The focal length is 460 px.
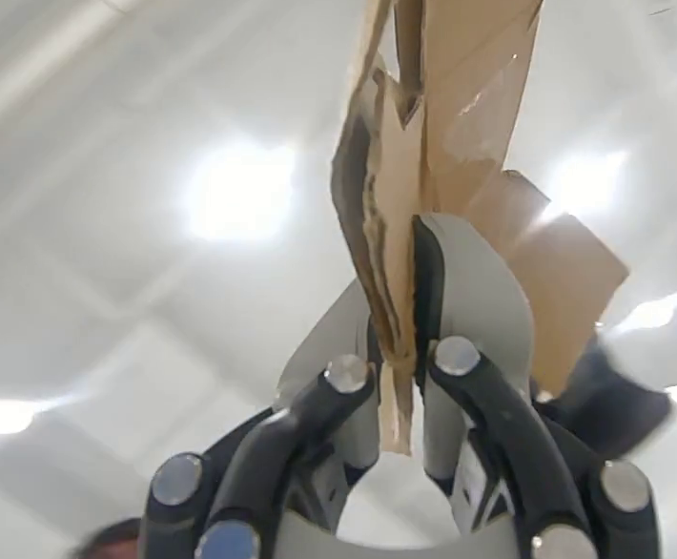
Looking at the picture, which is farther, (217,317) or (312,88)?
(217,317)

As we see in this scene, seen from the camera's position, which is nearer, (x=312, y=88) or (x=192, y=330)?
(x=312, y=88)

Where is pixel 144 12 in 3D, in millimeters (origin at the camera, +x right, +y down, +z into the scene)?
(-1443, -2009, 3436)

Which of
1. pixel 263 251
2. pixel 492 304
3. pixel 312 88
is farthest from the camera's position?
pixel 263 251

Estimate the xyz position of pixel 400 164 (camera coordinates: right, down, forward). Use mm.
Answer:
(14, -24, 93)

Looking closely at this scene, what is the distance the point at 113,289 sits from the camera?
4.027 meters

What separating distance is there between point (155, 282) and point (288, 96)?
190.6cm

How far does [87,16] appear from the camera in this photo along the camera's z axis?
3.385m

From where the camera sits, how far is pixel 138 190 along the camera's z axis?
3.826 metres

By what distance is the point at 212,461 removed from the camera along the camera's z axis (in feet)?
0.268

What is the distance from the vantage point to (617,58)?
377.7cm

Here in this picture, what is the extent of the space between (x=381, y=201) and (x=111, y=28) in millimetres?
4232

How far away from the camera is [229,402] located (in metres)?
4.288

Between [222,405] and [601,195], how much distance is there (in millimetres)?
4114

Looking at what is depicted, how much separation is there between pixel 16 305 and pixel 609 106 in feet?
17.862

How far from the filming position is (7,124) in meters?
3.600

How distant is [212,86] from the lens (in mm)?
3605
